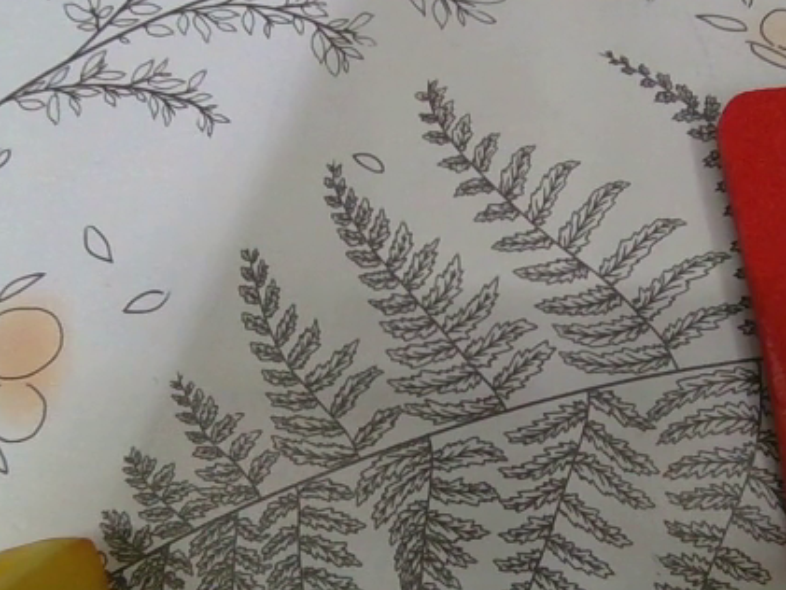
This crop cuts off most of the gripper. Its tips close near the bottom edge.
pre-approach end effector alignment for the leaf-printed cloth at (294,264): 2.5 cm to the left and 3.0 cm up
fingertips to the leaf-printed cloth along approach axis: 3.0 cm
